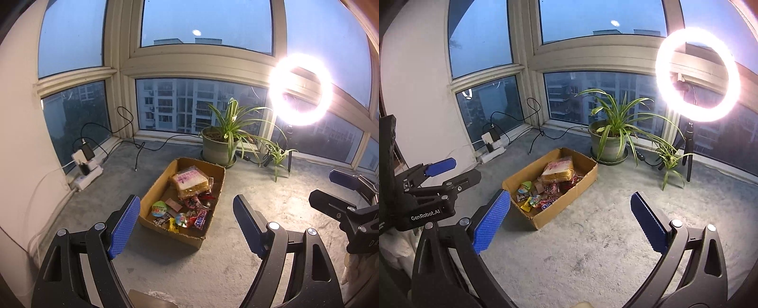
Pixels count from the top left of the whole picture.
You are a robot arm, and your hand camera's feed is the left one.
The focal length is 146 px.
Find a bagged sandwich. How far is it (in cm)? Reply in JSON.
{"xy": [190, 181], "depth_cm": 38.8}
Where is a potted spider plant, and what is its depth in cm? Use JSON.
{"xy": [220, 147], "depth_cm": 49.8}
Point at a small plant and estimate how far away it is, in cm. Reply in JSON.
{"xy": [278, 159], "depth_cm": 48.7}
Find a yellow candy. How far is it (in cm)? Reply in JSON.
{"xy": [174, 224], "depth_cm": 32.9}
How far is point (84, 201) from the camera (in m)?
0.372
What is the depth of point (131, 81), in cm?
61.8
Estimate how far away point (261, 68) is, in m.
0.447
